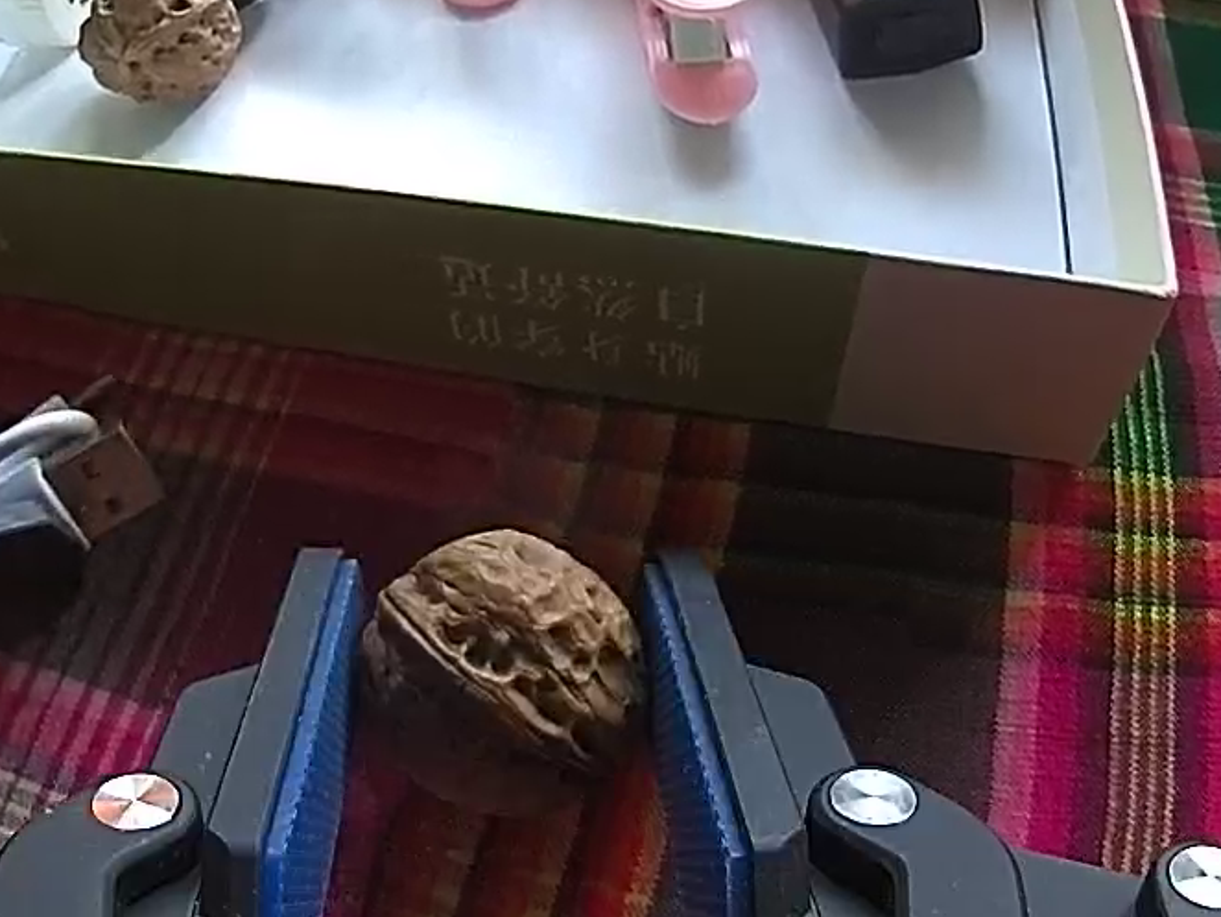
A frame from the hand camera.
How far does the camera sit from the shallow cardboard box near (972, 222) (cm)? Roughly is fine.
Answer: Roughly 16cm.
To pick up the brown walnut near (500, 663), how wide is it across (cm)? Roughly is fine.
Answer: It's about 3cm across.
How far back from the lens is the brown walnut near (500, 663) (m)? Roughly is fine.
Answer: 0.10m.
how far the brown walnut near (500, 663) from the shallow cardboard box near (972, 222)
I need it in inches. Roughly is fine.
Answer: I get 4in.
